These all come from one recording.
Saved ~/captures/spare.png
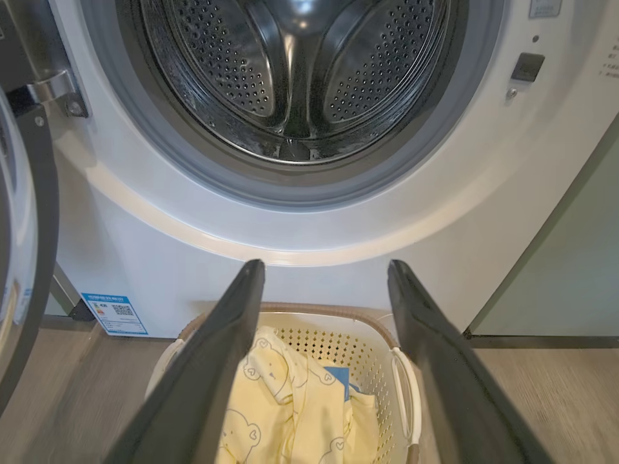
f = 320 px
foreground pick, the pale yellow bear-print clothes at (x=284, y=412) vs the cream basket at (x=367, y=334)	the pale yellow bear-print clothes
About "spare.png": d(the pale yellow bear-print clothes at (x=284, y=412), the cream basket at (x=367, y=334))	15.2 cm
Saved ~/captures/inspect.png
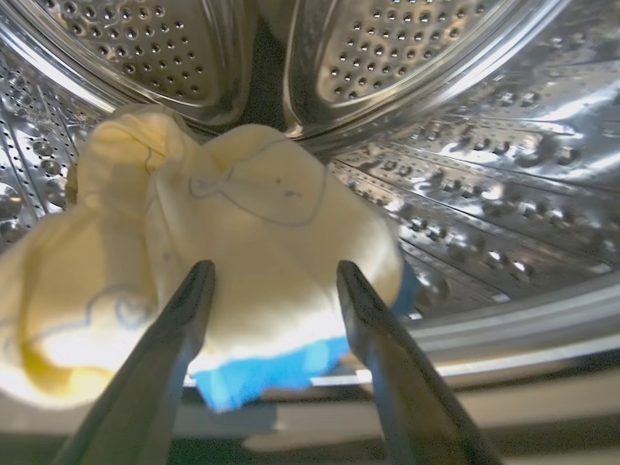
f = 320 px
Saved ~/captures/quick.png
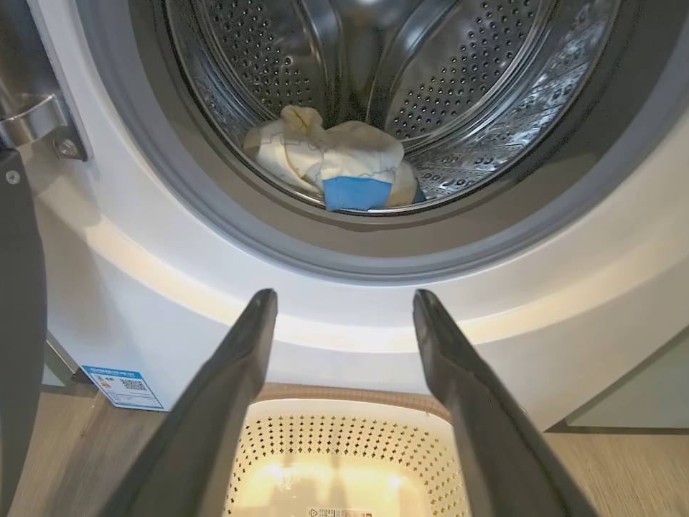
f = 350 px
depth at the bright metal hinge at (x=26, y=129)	18.7 cm
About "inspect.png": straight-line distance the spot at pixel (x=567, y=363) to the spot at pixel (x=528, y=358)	1.0 cm
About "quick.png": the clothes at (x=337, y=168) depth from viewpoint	32.9 cm
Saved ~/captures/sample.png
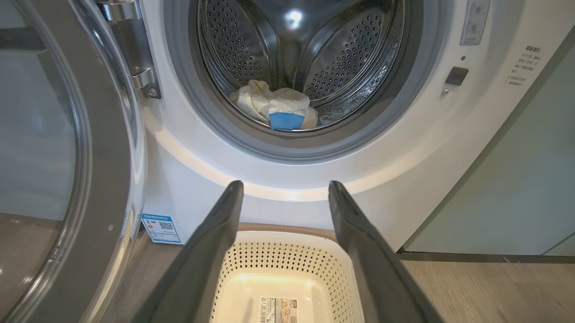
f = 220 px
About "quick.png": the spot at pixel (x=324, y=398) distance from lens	39.8 cm
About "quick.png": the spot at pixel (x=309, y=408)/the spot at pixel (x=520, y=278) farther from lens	the spot at pixel (x=309, y=408)
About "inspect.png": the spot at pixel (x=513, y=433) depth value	9.9 cm
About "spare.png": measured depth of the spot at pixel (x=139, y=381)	52.1 cm
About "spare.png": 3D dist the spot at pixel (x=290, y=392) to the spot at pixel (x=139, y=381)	28.3 cm
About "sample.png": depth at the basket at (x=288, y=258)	51.3 cm
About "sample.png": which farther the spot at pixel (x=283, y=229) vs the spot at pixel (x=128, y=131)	the spot at pixel (x=283, y=229)
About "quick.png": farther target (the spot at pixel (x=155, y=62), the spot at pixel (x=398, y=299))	the spot at pixel (x=398, y=299)
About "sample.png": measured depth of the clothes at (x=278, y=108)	41.7 cm
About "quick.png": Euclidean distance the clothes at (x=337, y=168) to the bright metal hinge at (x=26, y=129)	22.2 cm
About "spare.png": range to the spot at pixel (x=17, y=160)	15.9 cm
